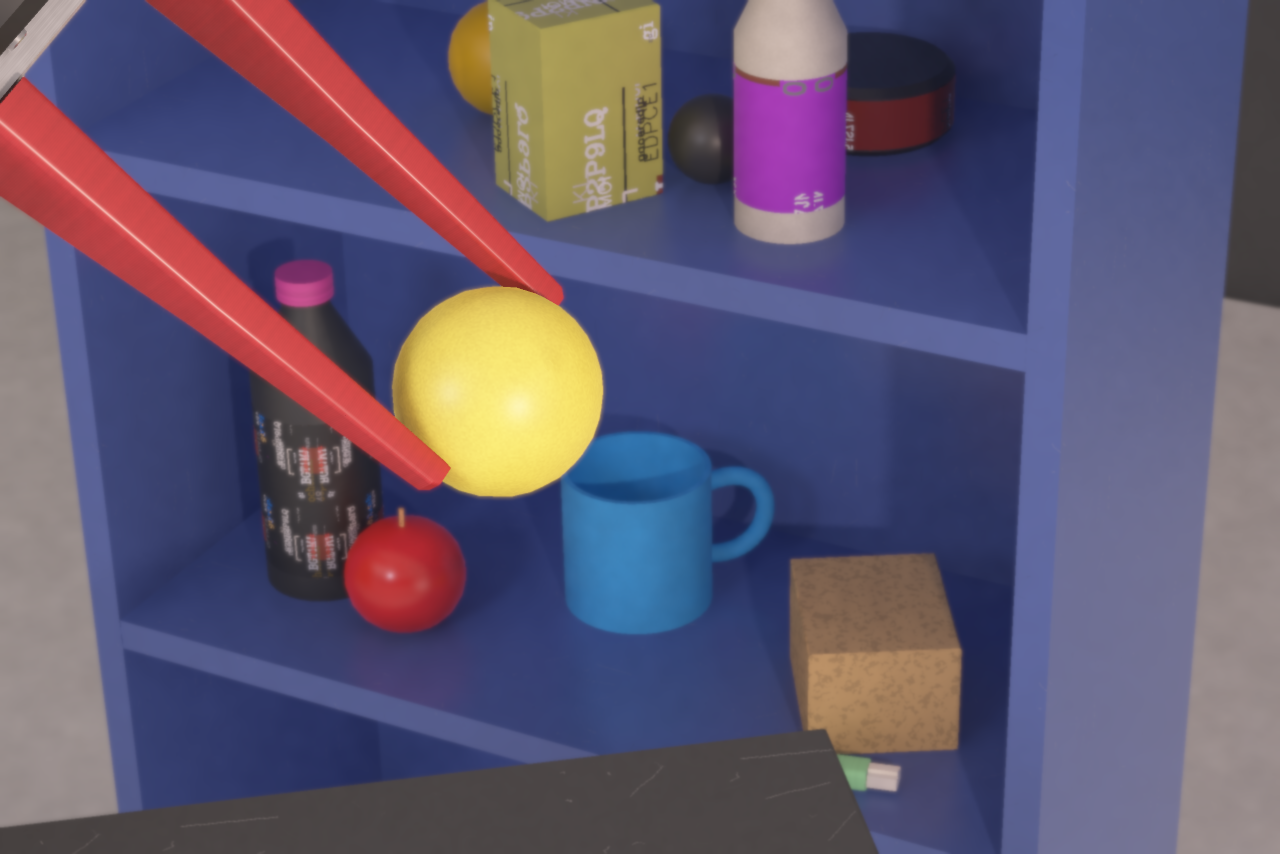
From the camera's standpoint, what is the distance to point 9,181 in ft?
1.80

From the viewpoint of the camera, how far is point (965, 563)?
5.211 ft

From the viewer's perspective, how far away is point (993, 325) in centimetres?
123.6

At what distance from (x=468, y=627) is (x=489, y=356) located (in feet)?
3.26

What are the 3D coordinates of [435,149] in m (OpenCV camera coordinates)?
(-0.100, -0.136, 1.418)

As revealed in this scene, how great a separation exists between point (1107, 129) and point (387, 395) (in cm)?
63.3

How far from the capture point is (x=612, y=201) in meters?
1.35

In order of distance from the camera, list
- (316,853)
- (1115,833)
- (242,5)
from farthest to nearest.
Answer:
(1115,833)
(316,853)
(242,5)

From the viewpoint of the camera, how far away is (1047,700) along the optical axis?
130.6cm

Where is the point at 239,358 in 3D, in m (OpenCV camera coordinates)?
(-0.078, -0.013, 0.565)

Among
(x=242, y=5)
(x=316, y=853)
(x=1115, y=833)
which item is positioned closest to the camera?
(x=242, y=5)

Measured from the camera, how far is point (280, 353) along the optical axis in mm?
560

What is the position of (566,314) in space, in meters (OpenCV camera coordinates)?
(-0.015, -0.023, 0.586)

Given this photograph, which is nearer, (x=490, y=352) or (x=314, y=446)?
(x=490, y=352)

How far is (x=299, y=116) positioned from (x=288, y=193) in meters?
0.80

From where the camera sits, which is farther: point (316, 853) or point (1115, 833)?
point (1115, 833)

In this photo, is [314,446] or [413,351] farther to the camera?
[314,446]

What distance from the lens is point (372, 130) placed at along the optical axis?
1.907ft

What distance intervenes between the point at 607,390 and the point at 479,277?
0.322ft

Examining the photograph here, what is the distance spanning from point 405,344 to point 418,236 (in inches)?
30.65

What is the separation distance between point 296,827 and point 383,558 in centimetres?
54.0

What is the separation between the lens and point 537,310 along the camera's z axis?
57.8cm

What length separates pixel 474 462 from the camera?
0.57 meters
